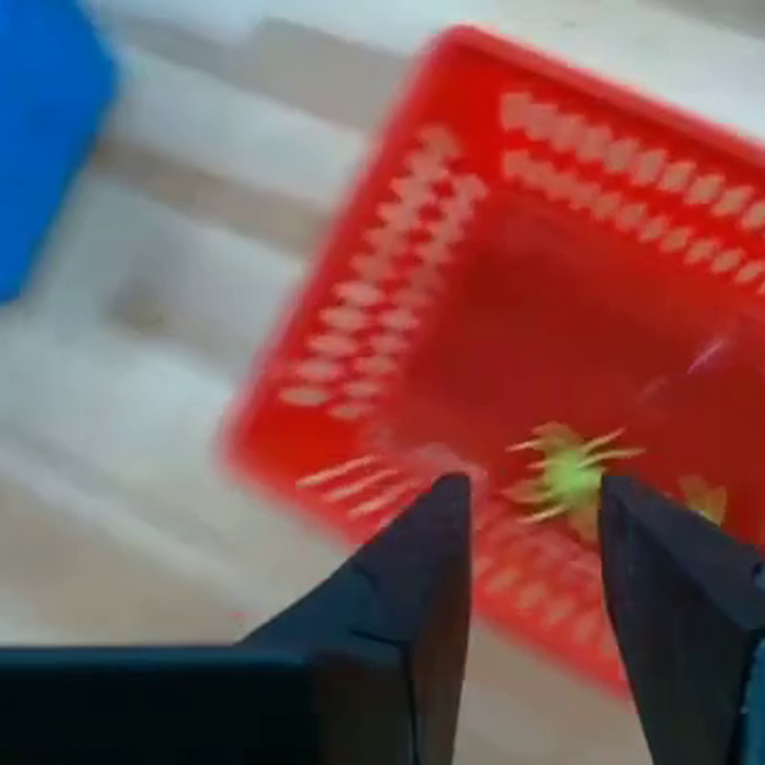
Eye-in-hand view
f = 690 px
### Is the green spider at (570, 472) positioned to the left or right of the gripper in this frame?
right

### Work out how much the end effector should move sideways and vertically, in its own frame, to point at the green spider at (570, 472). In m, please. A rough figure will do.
0.02 meters right / 0.04 meters down

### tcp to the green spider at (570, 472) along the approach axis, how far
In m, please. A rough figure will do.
0.08 meters

